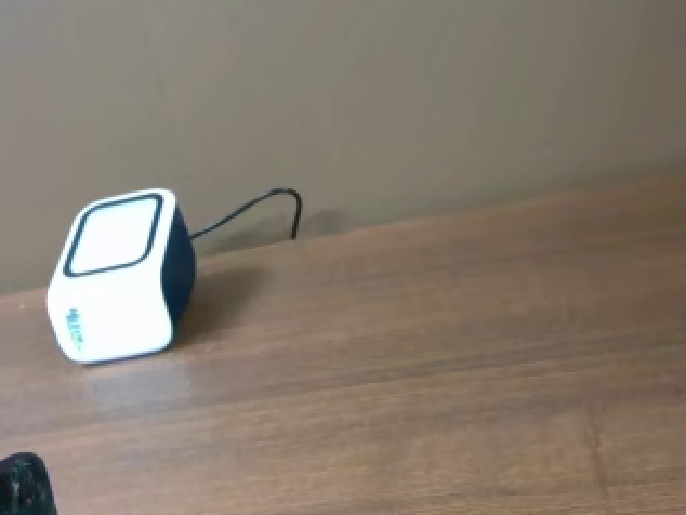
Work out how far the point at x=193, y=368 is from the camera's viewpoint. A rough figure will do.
Around 50 cm.

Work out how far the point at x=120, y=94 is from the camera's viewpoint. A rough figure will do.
Around 63 cm.

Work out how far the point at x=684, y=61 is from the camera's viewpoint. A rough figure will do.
Around 56 cm.

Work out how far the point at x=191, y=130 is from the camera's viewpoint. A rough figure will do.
Around 64 cm.

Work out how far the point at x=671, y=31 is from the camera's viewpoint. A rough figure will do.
Around 55 cm.

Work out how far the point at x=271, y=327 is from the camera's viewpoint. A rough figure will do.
Around 52 cm.

